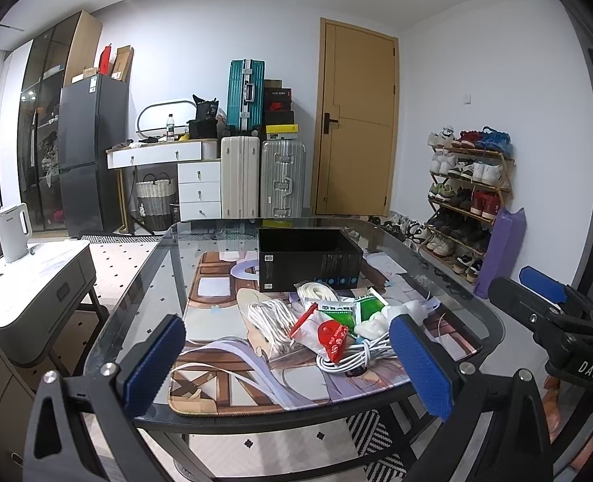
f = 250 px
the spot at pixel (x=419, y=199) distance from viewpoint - 2.15 m
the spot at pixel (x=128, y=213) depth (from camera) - 1.85 m
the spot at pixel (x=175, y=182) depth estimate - 1.81 m
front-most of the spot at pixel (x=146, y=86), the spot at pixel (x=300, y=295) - the spot at pixel (x=300, y=295)
